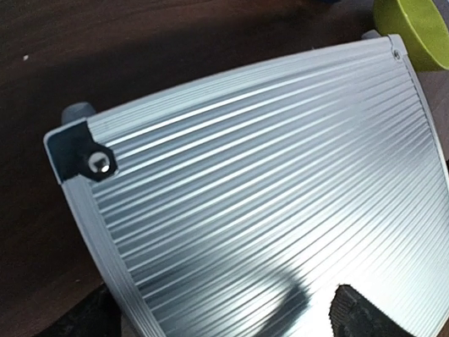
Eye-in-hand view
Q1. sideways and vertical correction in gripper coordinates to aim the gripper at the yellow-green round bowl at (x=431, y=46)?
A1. right 23.5 cm, up 9.8 cm

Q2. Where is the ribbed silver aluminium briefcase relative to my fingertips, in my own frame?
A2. right 0.4 cm, up 3.7 cm, forward 1.8 cm

